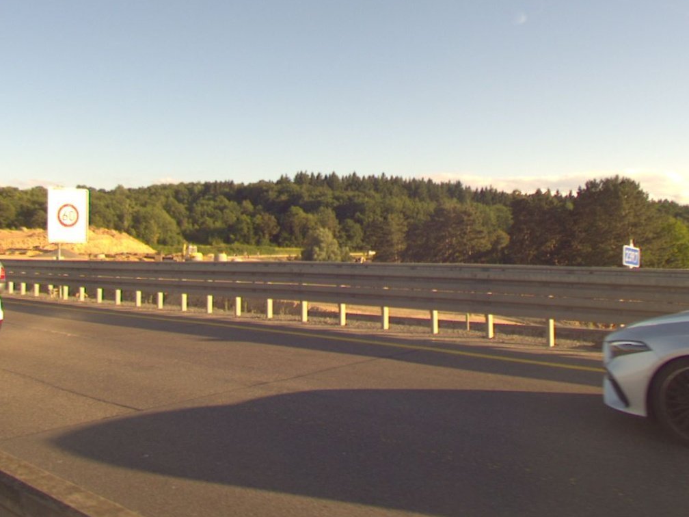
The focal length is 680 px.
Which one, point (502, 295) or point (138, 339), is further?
point (138, 339)

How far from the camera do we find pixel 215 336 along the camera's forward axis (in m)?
11.7

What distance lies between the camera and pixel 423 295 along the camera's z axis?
11.1 metres

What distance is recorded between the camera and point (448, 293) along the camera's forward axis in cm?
1073

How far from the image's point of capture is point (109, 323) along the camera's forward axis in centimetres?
1422

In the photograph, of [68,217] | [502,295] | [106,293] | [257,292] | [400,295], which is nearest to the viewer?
[502,295]

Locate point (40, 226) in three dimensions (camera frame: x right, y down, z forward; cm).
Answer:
(-906, -95, 2030)

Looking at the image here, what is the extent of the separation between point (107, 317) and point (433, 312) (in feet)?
27.2

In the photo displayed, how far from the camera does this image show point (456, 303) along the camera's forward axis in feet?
35.0

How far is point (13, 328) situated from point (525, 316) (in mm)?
6757

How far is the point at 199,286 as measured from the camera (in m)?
15.0

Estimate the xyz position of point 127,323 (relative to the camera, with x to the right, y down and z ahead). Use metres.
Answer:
(-4.45, 1.30, 14.05)

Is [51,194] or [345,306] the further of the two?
[51,194]

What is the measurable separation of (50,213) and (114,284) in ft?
15.3

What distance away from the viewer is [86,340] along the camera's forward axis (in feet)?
37.4

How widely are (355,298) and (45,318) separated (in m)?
5.36

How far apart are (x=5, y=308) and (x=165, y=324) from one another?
19.2 feet

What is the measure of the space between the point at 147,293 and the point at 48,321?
27.1ft

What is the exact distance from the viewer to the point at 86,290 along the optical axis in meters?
20.8

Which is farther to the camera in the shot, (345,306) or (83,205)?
(83,205)

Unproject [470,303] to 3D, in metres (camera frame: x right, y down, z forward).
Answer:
(1.94, 0.67, 10.47)

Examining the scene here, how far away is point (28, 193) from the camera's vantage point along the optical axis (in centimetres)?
2041

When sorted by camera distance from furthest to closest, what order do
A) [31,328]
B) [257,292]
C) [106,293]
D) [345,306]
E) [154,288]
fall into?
[106,293] → [154,288] → [257,292] → [345,306] → [31,328]
